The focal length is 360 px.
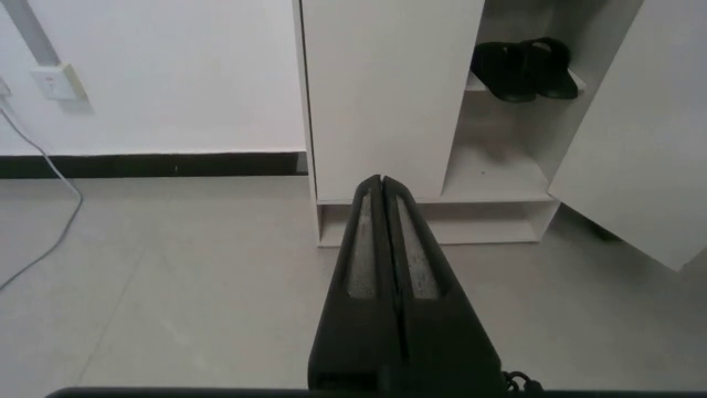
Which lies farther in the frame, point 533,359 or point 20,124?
point 20,124

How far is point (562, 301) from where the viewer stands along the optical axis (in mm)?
649

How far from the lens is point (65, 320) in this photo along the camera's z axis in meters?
0.61

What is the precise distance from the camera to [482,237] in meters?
0.74

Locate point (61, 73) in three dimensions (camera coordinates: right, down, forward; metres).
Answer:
(-0.544, -0.250, 0.686)

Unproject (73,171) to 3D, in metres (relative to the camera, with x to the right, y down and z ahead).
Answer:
(-0.652, -0.080, 0.858)

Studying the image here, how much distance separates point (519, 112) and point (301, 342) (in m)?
0.65

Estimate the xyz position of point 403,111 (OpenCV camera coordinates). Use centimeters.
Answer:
(7.7, -13.4, 51.6)

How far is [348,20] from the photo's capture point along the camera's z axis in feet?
1.40

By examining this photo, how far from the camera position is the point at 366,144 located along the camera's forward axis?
54.9 cm

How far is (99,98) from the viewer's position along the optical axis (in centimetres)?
74.5

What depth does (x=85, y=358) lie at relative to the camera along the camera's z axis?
0.57 metres

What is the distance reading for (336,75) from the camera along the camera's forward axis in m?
0.47

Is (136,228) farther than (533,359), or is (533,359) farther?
(136,228)

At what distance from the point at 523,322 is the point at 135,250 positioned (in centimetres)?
73.8

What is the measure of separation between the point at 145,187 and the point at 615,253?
1034mm

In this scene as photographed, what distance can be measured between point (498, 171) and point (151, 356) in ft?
2.25

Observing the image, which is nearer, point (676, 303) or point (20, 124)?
point (676, 303)

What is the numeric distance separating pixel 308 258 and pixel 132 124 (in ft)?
1.60

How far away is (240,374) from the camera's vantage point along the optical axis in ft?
1.81

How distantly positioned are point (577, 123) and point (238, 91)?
0.62 metres
